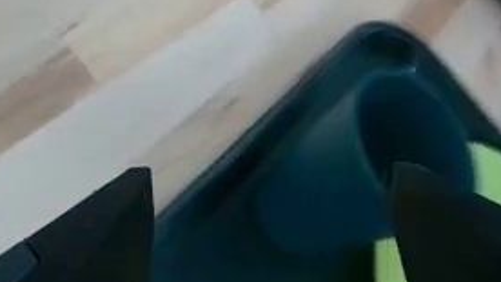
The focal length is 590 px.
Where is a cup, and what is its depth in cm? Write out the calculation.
Pixel: (387, 126)
Opposite edges: (260, 220), (454, 116)
Size in pixels = sqrt((454 - 260)^2 + (220 - 116)^2) = 220 px
Actual size: about 11.9 cm
Distance = focal length * actual size / size in pixels = 590 * 11.9 / 220 = 31.9 cm
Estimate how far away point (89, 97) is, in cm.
32.9
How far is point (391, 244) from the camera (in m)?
0.37
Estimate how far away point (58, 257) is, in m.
0.07
